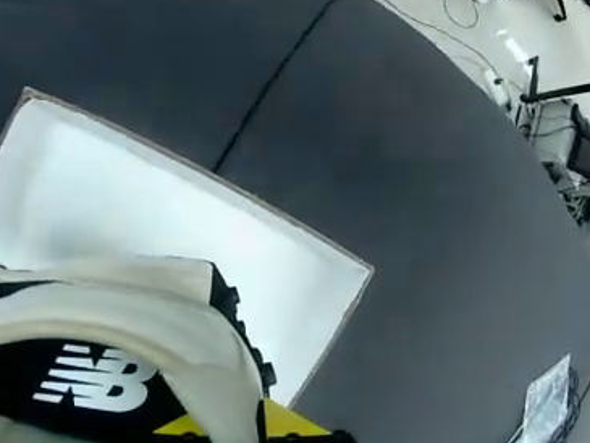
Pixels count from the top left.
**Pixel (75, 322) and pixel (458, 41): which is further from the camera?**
Pixel (458, 41)

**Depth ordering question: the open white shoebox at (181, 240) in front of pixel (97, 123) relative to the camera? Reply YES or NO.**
NO

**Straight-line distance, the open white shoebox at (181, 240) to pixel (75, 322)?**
~11.6 inches

